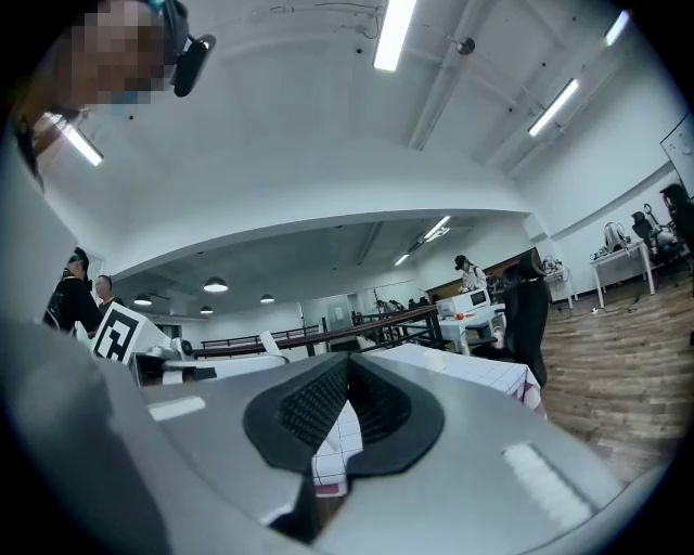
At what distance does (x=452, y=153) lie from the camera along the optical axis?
2342 millimetres

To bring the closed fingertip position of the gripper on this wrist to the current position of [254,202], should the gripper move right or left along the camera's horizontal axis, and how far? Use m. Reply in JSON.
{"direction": "left", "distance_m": 1.082}

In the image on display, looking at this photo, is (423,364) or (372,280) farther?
(372,280)

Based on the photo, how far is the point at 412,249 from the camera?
5.352 meters

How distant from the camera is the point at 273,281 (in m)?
5.536

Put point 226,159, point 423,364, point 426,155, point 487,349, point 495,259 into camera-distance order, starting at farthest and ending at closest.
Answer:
1. point 495,259
2. point 426,155
3. point 226,159
4. point 487,349
5. point 423,364

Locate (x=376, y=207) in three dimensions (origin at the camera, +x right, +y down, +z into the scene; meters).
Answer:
(0.308, -0.757, 1.781)

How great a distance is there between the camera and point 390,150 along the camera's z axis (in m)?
2.120

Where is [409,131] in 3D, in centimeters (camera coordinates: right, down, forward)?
(94.4, -226.1, 203.8)

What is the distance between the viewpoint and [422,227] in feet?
16.285

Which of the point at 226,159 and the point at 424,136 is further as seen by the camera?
the point at 424,136

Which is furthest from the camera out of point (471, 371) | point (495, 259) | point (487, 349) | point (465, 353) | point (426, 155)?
point (495, 259)

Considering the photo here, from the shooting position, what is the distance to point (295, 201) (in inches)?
66.66

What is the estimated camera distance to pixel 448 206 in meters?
1.935

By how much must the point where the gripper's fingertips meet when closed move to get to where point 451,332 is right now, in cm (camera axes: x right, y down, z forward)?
(107.9, 56.1, 141.0)

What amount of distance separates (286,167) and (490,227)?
5.008m

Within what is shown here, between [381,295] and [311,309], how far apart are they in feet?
8.581

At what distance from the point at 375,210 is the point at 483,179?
2.492m

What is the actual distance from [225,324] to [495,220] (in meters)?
9.124

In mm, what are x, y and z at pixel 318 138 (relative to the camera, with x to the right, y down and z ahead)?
(-460, -1984, 1975)

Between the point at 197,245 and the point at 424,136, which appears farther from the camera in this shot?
the point at 424,136

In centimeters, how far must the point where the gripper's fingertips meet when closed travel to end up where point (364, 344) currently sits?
600.6

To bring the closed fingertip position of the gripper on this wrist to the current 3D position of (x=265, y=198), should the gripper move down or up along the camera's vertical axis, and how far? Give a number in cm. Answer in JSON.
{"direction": "up", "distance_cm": 91.2}

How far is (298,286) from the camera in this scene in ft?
18.508

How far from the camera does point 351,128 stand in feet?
6.431

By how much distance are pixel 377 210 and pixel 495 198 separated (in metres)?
2.366

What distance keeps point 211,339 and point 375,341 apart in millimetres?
5814
